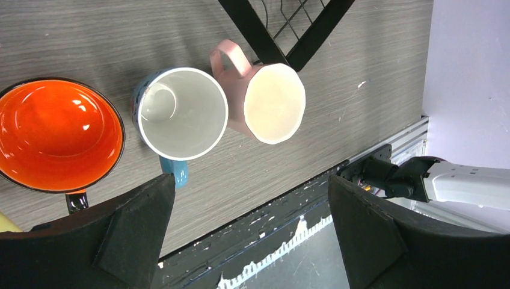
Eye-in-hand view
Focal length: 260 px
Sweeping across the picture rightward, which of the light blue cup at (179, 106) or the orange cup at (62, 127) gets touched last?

The light blue cup

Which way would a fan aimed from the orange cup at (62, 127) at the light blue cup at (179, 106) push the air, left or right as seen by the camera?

Right

